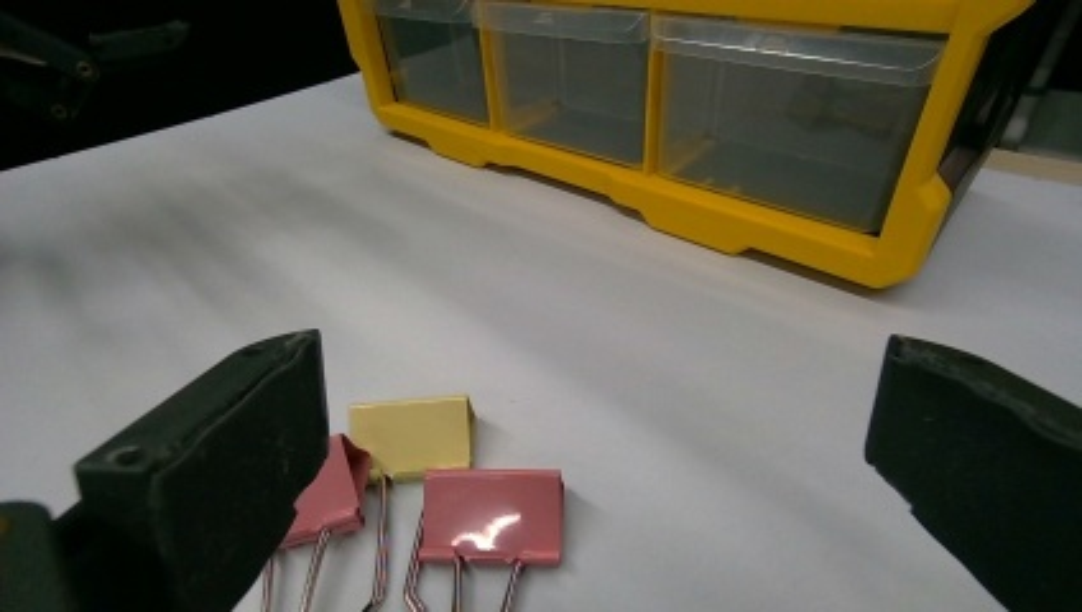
Q: How long is the yellow clip seen at (412, 434) physically in inches? Just the number.
A: 1.6
